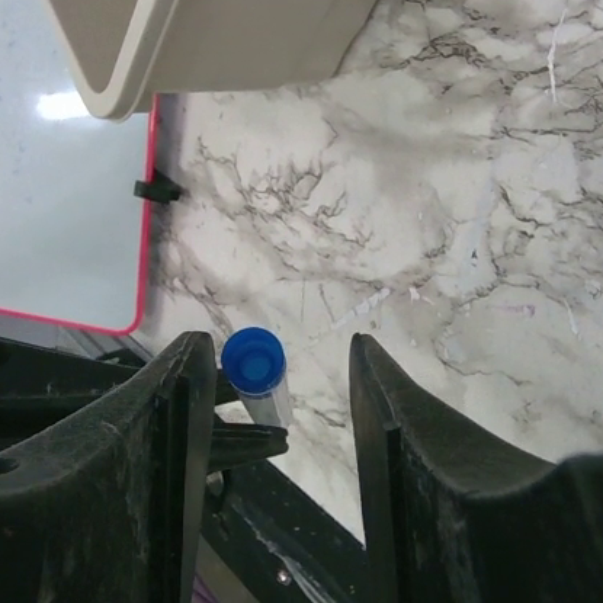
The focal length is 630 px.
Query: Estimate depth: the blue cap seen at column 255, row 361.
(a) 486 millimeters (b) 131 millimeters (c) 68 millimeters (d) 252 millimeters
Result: (b)
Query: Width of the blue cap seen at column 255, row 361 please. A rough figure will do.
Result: 13 millimeters
